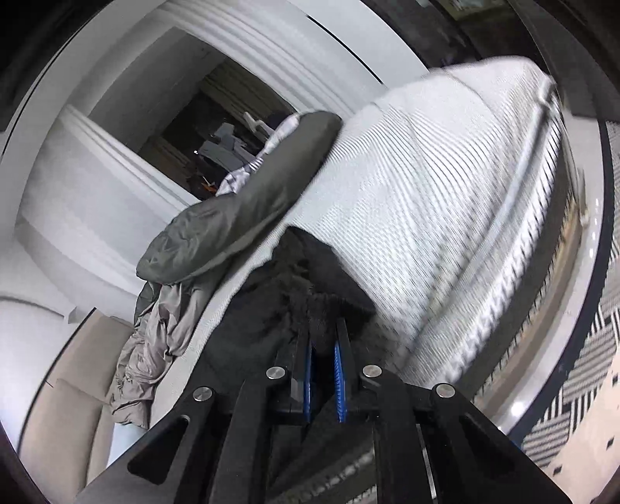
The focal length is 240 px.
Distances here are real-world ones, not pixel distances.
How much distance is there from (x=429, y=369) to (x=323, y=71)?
95.82 inches

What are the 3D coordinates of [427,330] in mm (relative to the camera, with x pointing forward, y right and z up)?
(197, 103, -64)

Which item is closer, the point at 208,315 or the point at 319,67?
the point at 208,315

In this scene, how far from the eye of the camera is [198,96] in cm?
341.2

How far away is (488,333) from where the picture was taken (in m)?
0.156

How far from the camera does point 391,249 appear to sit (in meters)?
0.253

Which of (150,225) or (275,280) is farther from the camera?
(150,225)

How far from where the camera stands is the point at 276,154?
2.334 ft

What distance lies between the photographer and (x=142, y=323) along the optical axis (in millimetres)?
1085

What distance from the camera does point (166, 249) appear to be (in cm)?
85.6

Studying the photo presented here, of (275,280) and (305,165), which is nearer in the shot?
(275,280)

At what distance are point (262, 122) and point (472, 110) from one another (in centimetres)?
306.1

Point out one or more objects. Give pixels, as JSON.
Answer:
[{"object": "gathered waistband", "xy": [326, 310]}]

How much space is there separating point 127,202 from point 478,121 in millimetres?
2702

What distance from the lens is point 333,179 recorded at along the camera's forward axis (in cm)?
56.0

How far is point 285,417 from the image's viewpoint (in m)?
0.065

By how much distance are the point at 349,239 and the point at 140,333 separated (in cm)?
138.8

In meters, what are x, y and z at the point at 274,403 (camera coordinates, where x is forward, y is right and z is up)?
(0.068, -0.015, -0.047)
